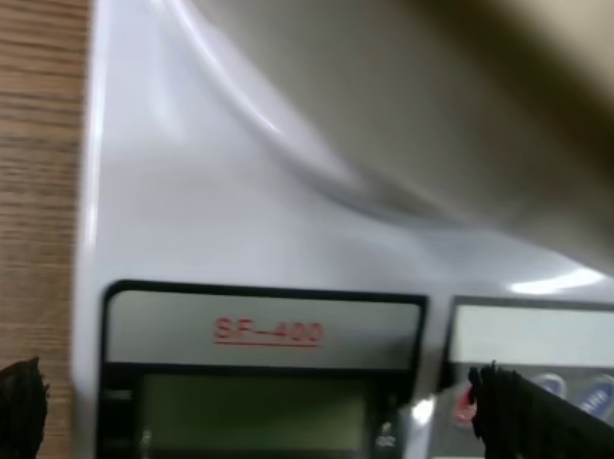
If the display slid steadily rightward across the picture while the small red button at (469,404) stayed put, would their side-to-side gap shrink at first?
Yes.
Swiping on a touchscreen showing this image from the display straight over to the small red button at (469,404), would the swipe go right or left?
Right.
